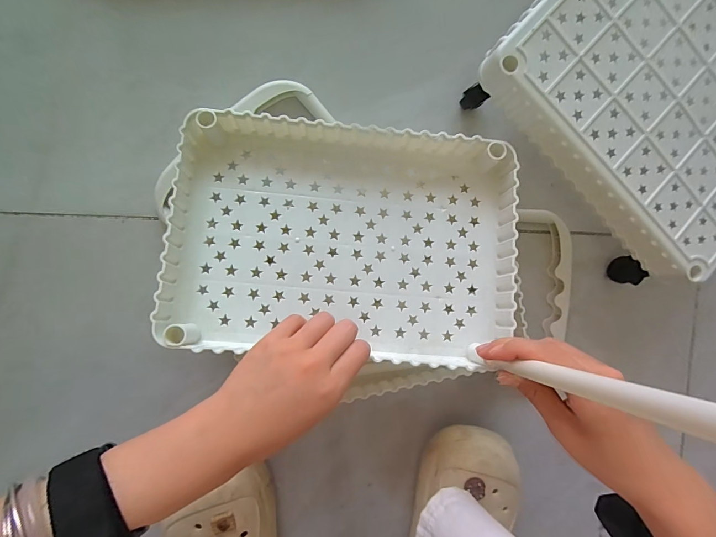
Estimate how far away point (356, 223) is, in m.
0.278
